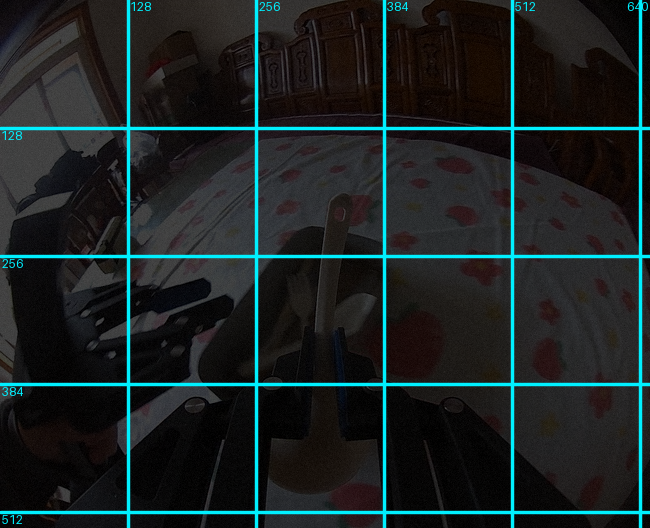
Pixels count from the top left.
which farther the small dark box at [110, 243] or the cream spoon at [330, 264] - The small dark box.
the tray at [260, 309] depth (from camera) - 27.2 centimeters.
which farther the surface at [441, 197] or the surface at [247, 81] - The surface at [247, 81].
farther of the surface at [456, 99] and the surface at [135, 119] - The surface at [135, 119].
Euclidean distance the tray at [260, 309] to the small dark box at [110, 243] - 50.7 centimeters.
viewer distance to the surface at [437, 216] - 33.4 centimeters.
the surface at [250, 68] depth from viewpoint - 116.9 centimeters.
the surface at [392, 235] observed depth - 32.9 centimeters.
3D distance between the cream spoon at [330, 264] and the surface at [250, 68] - 175.3 centimeters.
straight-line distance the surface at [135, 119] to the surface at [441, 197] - 224.6 centimeters.
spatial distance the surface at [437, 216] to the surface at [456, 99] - 92.5 centimeters.
